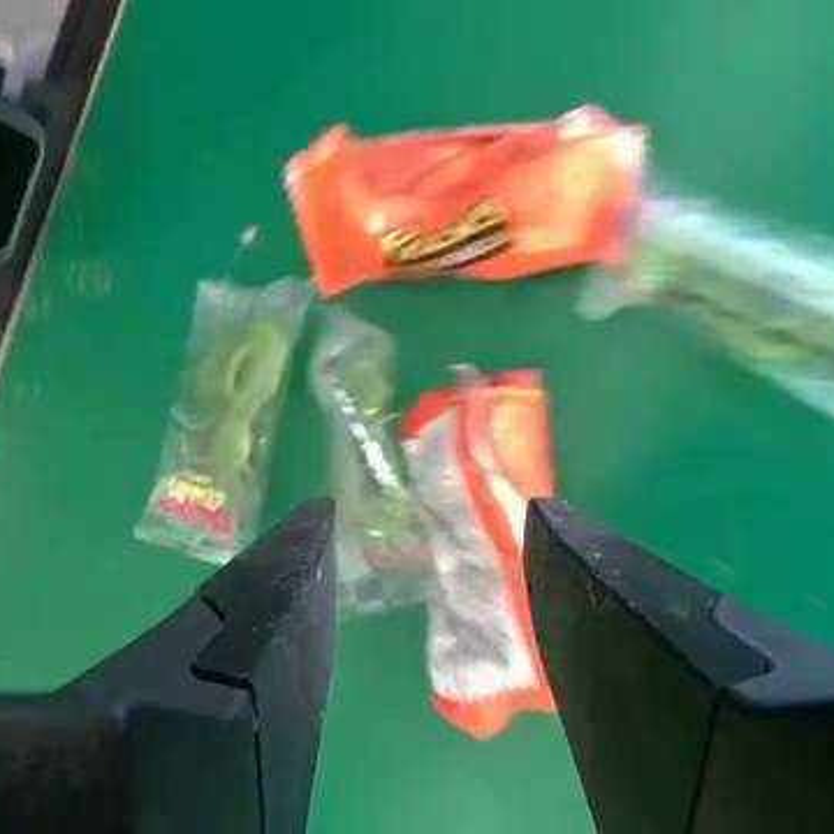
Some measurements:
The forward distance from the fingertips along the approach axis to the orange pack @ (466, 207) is 3 inches.
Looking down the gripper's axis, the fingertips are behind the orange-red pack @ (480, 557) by 2 inches.
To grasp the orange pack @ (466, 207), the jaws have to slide right.
